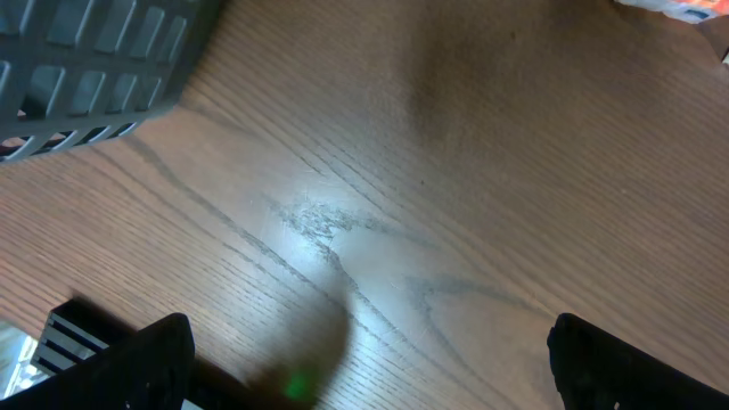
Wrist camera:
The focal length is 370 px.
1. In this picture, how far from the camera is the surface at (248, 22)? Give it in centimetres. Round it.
Roughly 24 centimetres from the viewpoint.
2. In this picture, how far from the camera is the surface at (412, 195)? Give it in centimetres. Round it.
Roughly 26 centimetres from the viewpoint.
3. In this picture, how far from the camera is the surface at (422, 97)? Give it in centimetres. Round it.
Roughly 24 centimetres from the viewpoint.
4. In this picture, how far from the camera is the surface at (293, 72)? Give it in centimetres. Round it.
Roughly 25 centimetres from the viewpoint.
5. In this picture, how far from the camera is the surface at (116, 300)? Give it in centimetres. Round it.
Roughly 30 centimetres from the viewpoint.
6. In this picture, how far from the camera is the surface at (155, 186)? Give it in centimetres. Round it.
Roughly 28 centimetres from the viewpoint.
